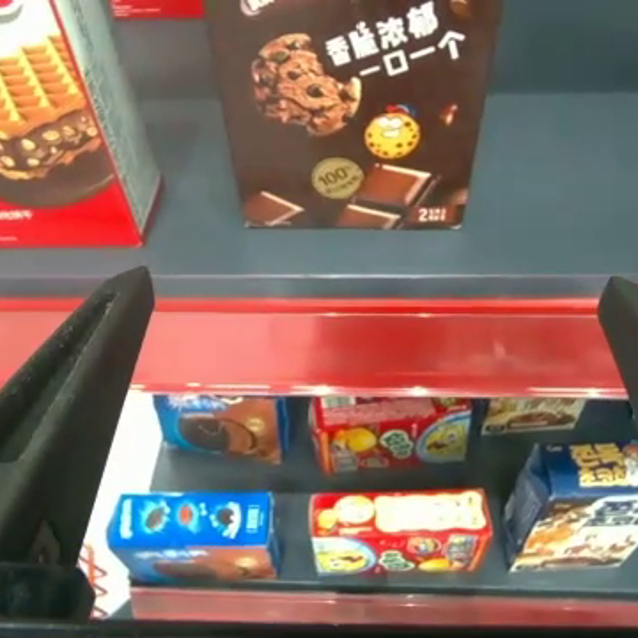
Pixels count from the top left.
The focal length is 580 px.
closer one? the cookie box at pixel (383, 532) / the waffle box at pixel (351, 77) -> waffle box
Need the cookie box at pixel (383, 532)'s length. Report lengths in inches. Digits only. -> 5.8
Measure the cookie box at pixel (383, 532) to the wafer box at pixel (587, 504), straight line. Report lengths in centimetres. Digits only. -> 16.0
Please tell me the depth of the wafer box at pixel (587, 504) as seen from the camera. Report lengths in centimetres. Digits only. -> 43.3
